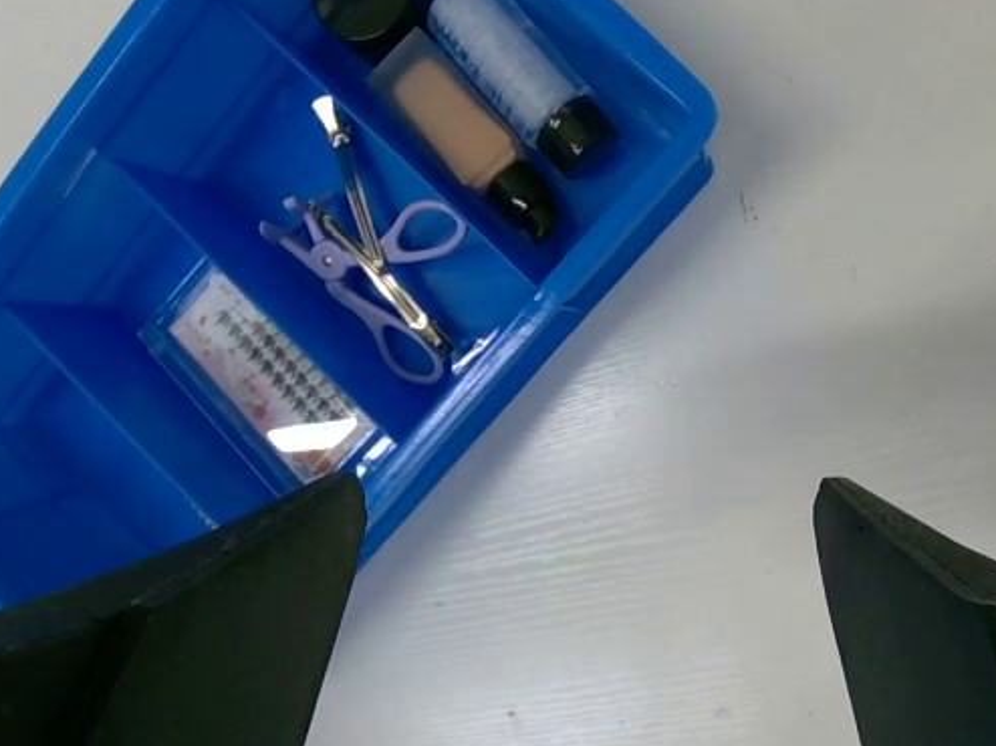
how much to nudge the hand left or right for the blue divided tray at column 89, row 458 26.4 cm left.
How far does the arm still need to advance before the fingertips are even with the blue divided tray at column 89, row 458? 14.8 cm.
